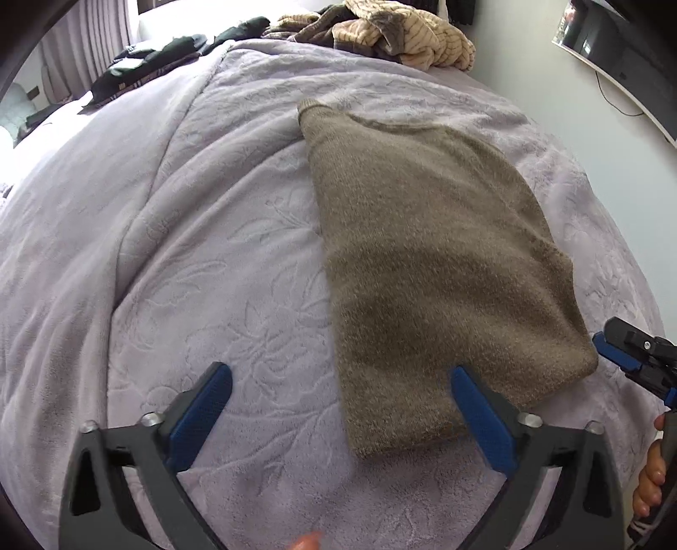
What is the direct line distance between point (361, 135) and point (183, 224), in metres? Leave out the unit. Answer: 0.160
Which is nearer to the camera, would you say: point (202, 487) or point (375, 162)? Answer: point (202, 487)
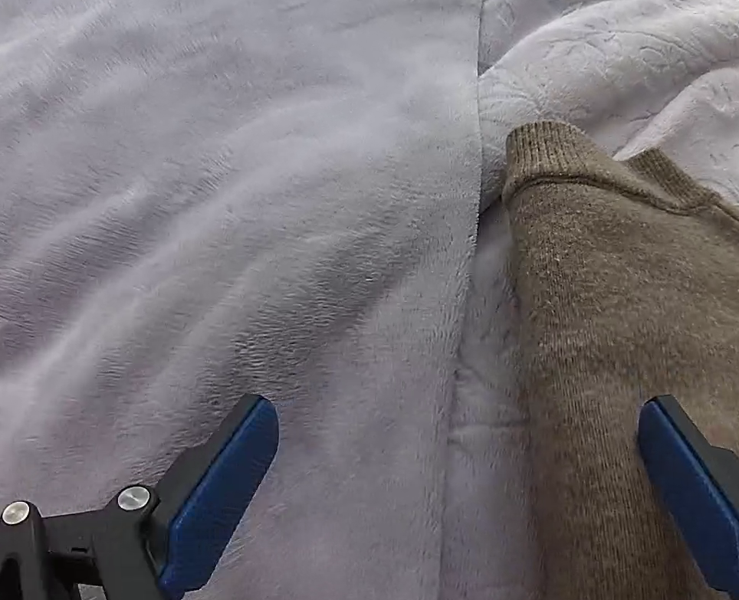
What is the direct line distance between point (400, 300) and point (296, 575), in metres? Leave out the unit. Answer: 0.094
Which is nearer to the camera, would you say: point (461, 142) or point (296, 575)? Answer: point (296, 575)
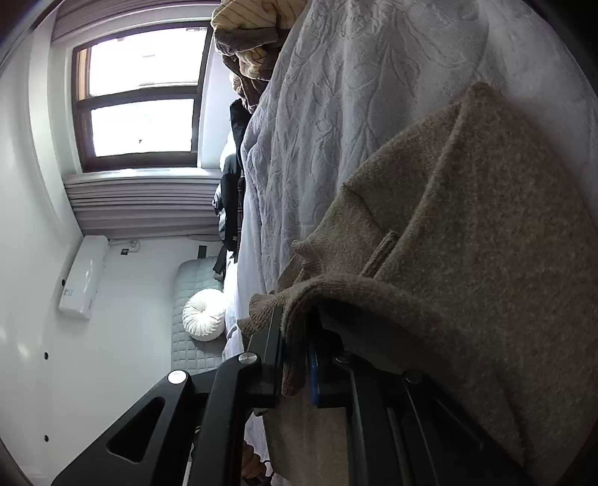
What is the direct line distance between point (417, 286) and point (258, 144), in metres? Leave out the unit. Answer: 0.402
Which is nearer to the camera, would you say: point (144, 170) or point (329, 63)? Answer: point (329, 63)
